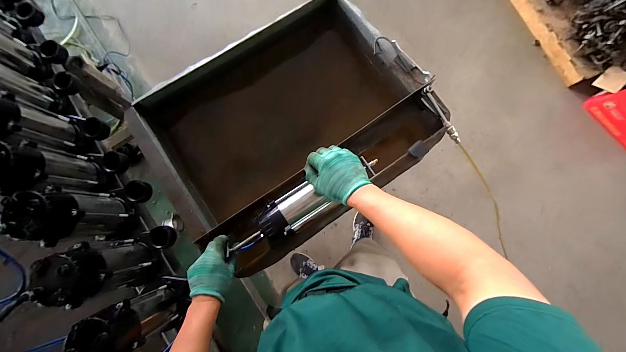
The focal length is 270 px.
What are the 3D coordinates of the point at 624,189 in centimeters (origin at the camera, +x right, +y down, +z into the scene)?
(168.5, 7.5, 145.2)

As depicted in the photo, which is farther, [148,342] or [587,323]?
[587,323]

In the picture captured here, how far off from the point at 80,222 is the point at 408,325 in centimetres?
61.4

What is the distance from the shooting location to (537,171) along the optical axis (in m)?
1.488

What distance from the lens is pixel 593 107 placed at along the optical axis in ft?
5.038

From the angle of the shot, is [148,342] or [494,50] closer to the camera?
[148,342]

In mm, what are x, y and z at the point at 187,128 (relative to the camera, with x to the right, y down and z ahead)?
(-391, -147, 837)

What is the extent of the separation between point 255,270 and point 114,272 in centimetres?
29.0

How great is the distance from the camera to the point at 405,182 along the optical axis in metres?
1.441

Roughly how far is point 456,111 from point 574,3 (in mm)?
990

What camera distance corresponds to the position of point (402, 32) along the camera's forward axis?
1.545m

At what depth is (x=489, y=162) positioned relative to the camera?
149.0cm

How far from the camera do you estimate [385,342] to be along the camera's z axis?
0.272 metres

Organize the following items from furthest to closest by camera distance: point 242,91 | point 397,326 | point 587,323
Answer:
point 587,323 > point 242,91 > point 397,326

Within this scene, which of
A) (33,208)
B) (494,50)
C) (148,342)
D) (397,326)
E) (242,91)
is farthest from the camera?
(494,50)

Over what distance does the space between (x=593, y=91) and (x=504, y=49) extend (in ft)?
1.706

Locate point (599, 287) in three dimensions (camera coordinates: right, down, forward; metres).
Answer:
(1.500, 0.581, 1.405)

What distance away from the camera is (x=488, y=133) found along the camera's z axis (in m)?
1.447

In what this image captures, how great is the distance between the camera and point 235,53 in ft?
2.713

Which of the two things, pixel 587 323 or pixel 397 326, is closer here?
pixel 397 326

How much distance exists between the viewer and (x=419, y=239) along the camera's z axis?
0.397 metres

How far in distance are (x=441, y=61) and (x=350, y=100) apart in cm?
91.6

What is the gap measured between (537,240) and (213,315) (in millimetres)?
1714
